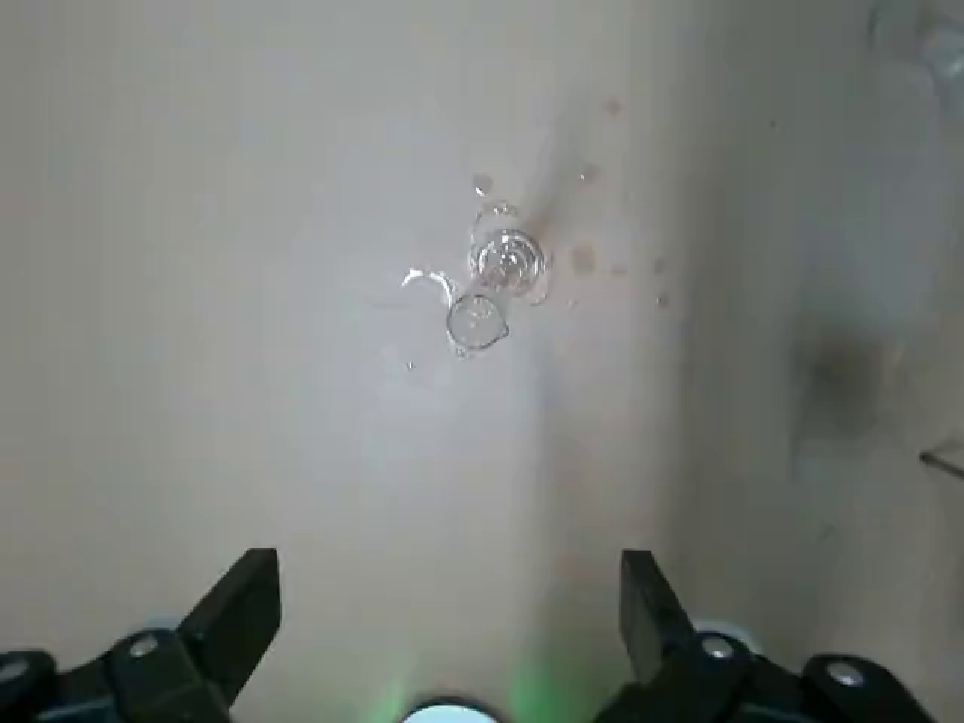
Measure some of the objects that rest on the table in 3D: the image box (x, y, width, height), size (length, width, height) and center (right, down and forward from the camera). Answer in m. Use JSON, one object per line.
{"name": "clear glass", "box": [447, 200, 101, 152], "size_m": [0.092, 0.072, 0.238], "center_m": [0.010, -0.062, 0.421]}

